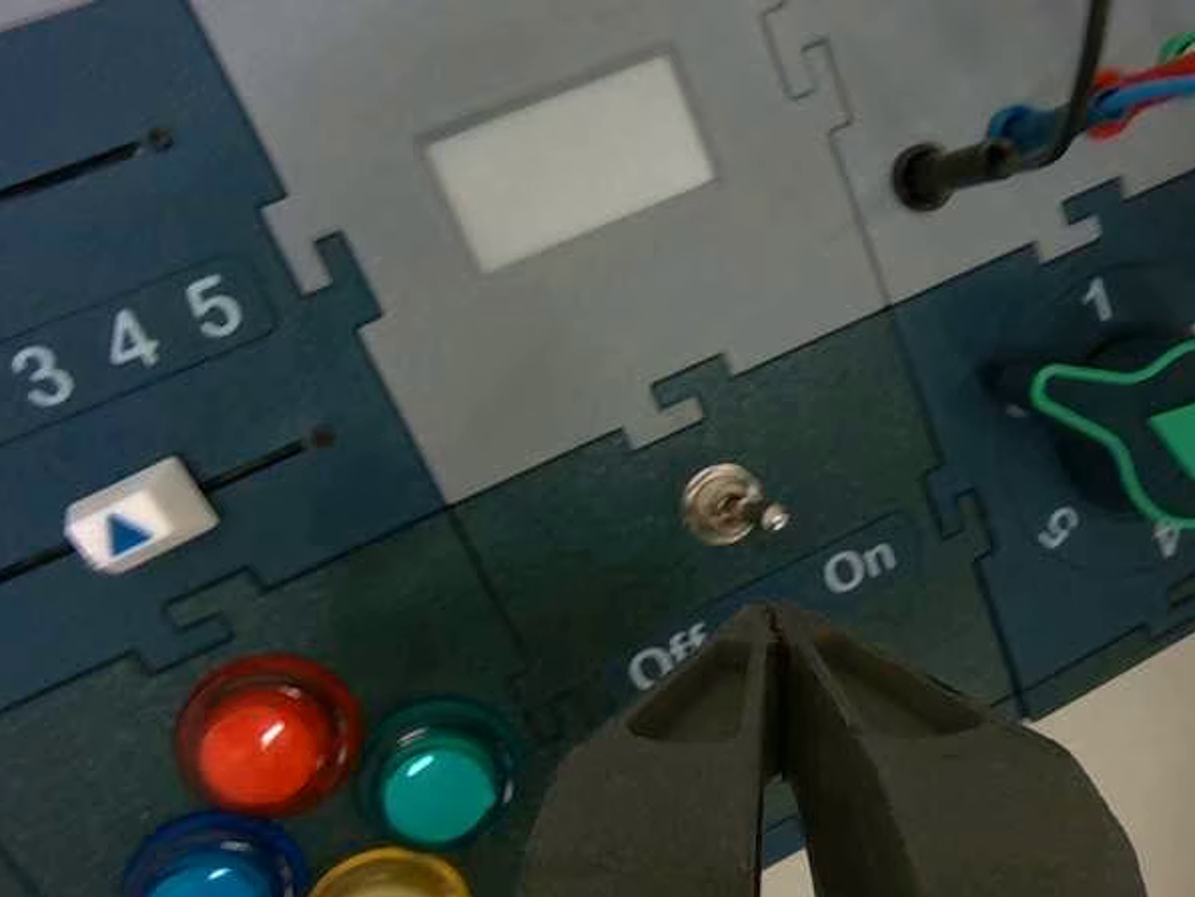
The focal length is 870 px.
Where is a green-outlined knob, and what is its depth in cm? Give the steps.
Pixel: (1169, 412)
Opposite edges: (1152, 344), (1161, 523)
Size in pixels = sqrt((1161 - 1152)^2 + (523 - 344)^2) = 179 px
Real size: about 3.9 cm
Distance = focal length * real size / size in pixels = 870 * 3.9 / 179 = 19.0 cm
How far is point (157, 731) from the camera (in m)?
0.164
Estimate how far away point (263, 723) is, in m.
0.162
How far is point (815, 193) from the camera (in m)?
0.178
